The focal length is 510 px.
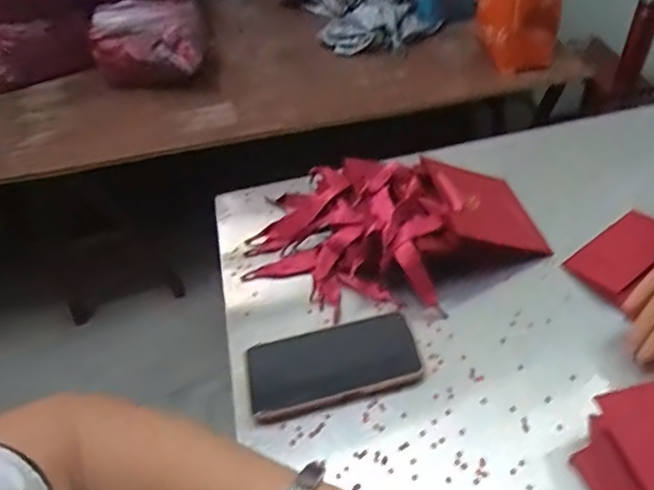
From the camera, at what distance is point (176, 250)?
1.655 m

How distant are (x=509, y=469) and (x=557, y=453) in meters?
0.045

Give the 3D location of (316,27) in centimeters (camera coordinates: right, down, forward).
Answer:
(-3.0, -71.4, 169.2)

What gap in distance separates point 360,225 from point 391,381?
17.5cm

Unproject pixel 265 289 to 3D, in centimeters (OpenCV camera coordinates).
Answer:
(-6.5, 4.9, 58.0)

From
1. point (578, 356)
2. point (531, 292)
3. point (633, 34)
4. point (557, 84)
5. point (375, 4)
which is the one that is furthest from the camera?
point (375, 4)

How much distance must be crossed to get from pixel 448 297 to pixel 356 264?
114 mm

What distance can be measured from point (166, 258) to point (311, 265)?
1191 mm

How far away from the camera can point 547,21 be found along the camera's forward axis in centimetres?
130.5

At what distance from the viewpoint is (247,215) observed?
2.292ft

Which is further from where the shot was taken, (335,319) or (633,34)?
(633,34)

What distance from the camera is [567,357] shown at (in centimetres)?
47.3

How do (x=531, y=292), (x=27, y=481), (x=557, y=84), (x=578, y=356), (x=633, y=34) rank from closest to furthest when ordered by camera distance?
(x=27, y=481) → (x=578, y=356) → (x=531, y=292) → (x=633, y=34) → (x=557, y=84)

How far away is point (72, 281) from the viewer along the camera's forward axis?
5.740 ft

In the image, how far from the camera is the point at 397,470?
1.401 ft

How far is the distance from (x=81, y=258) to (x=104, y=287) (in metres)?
0.122

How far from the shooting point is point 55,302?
5.894 ft

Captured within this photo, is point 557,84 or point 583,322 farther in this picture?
point 557,84

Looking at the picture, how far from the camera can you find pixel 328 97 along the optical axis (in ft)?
4.819

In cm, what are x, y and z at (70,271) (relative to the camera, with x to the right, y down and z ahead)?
(-78.3, 8.1, 173.8)

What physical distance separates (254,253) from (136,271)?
1213 millimetres

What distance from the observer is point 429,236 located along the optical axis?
529mm
